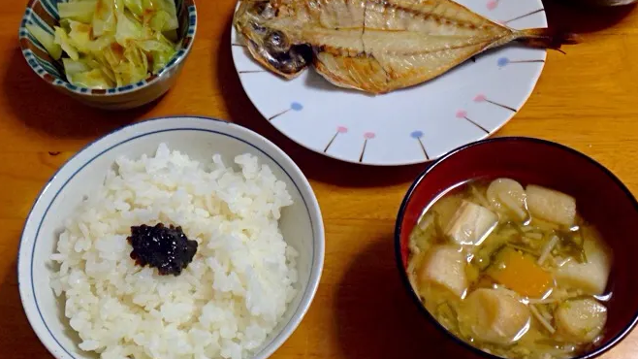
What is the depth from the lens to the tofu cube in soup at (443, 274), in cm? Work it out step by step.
Edge pixels: (421, 265), (468, 286)
Physical size across the line of sight ≈ 2.4 cm
Apparent size = sqrt((468 - 421)^2 + (286 - 265)^2) = 51 px
Focal length ≈ 780 px
Distance = focal length * physical size / apparent size = 780 * 2.4 / 51 = 36.7 cm
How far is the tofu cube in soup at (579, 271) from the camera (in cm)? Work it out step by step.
Edge pixels: (558, 265), (606, 287)
Physical size across the line of sight ≈ 2.4 cm
Apparent size = sqrt((606 - 558)^2 + (287 - 265)^2) = 53 px
Distance = focal length * physical size / apparent size = 780 * 2.4 / 53 = 35.3 cm
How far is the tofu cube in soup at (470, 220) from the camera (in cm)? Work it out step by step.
Edge pixels: (484, 206), (458, 245)
Physical size across the line of sight ≈ 2.2 cm
Apparent size = sqrt((484 - 458)^2 + (245 - 206)^2) = 47 px
Distance = focal length * physical size / apparent size = 780 * 2.2 / 47 = 36.5 cm
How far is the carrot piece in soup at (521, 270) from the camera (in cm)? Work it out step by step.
Edge pixels: (496, 260), (551, 288)
Physical size across the line of sight ≈ 2.9 cm
Apparent size = sqrt((551 - 496)^2 + (288 - 260)^2) = 62 px
Distance = focal length * physical size / apparent size = 780 * 2.9 / 62 = 36.5 cm
